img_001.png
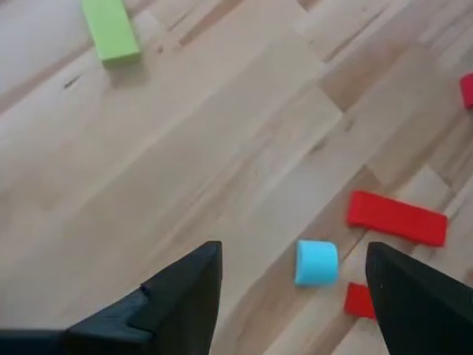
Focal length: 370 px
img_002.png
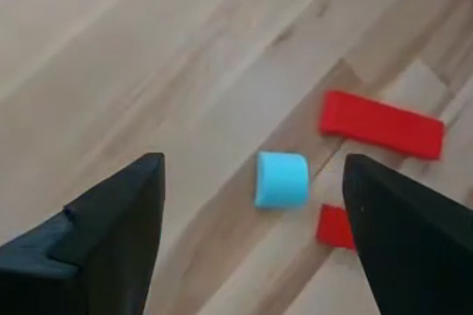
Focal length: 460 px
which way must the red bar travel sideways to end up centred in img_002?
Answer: Left.
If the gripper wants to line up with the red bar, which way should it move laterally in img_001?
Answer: Right.
